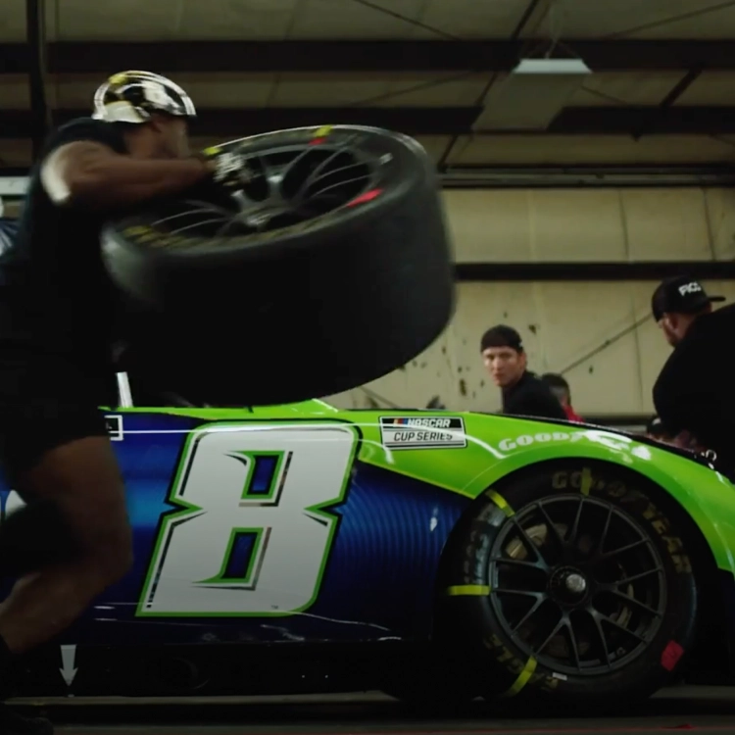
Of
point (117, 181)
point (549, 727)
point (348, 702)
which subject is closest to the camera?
point (117, 181)

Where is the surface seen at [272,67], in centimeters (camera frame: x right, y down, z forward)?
(-75, -237, 1033)

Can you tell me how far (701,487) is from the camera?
155 inches

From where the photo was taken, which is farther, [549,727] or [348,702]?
[348,702]

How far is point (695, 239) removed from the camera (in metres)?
13.3

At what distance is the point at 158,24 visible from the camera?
32.1ft

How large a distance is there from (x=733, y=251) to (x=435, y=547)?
10268 mm

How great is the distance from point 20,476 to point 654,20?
351 inches

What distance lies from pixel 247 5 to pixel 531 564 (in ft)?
22.2

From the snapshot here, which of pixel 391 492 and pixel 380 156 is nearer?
pixel 380 156

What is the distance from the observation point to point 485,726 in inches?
140

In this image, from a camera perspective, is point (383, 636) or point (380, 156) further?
point (383, 636)

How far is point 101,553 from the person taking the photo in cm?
228

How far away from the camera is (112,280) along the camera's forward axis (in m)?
2.22

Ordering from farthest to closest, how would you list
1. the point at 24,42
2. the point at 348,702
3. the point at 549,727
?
the point at 24,42 > the point at 348,702 > the point at 549,727

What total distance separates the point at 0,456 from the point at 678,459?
2371 mm

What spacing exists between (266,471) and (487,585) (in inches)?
28.3

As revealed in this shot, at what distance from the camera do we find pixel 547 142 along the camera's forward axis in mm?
12680

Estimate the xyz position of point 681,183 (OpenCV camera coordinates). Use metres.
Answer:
(3.22, -1.88, 13.40)

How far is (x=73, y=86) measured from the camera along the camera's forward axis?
35.0 ft

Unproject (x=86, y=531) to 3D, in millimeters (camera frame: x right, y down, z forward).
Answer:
(-485, 283, 2256)

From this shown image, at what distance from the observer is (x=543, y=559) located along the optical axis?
12.5ft

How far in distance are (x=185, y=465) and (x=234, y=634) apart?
1.64ft
